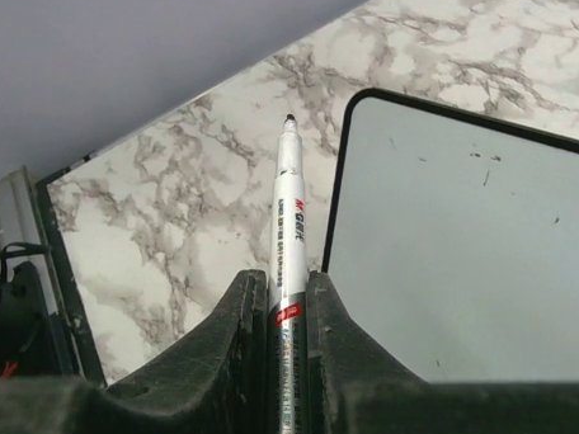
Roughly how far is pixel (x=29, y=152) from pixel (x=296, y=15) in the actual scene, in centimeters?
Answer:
41.8 cm
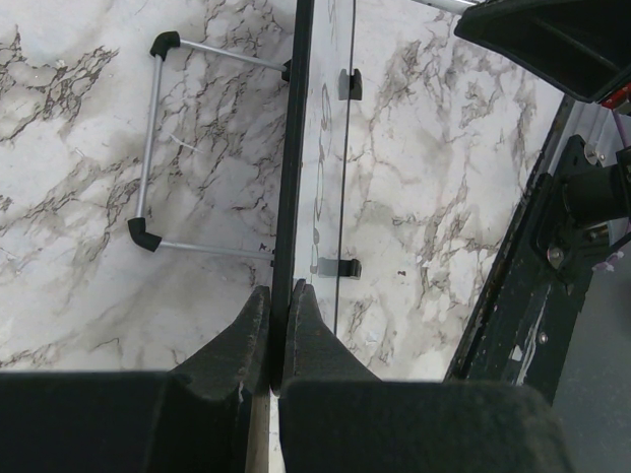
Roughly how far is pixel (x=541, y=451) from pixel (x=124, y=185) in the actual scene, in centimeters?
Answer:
29.0 cm
